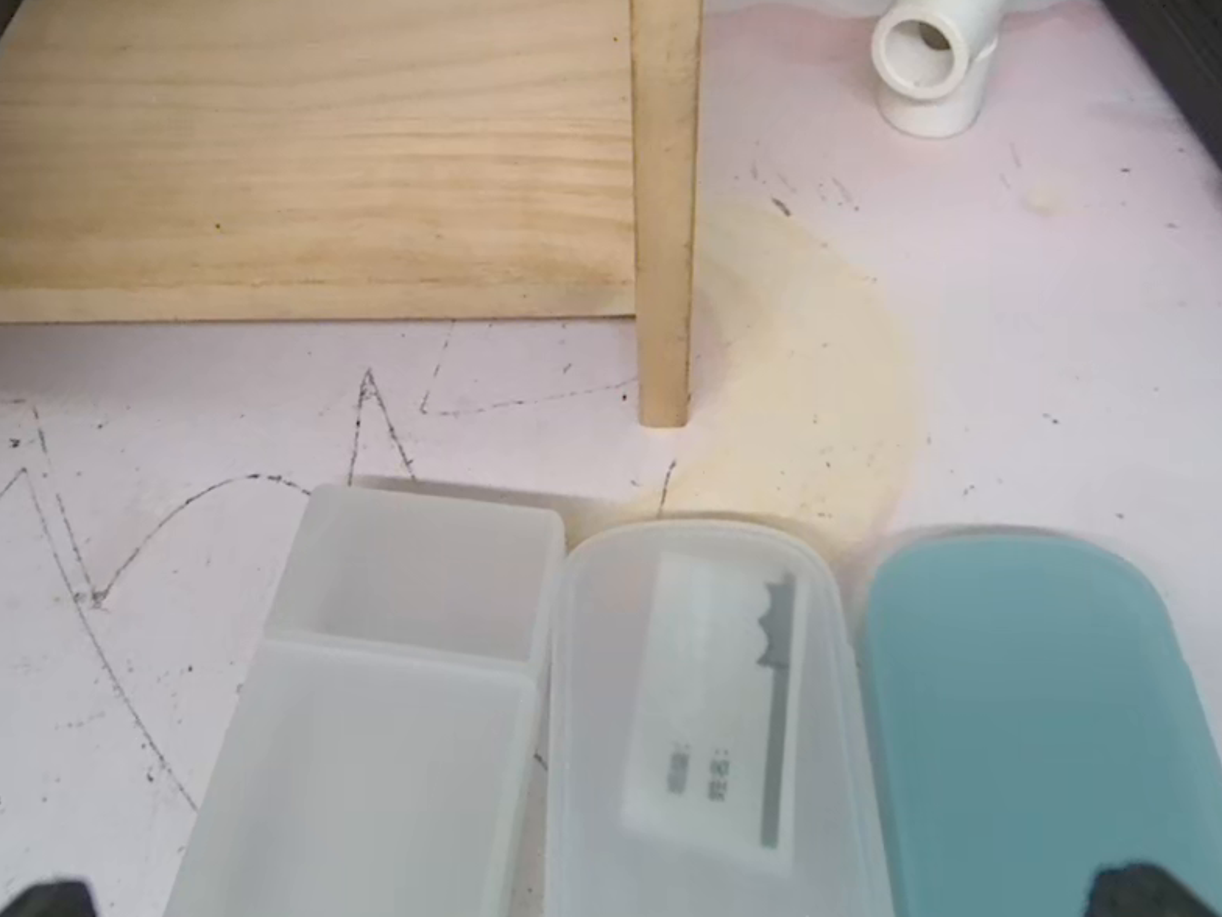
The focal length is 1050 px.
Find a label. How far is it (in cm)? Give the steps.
Pixel: (724, 619)
Opposite edges: (637, 707), (792, 716)
Apparent span = √((792 − 637)² + (716 − 707)²) = 155 px
True span ≈ 3.7 cm
Depth = focal length × true span / apparent span = 1050 × 3.7 / 155 = 25.1 cm
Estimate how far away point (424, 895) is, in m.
0.229
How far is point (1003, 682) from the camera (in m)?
0.254
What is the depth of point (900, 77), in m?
0.369
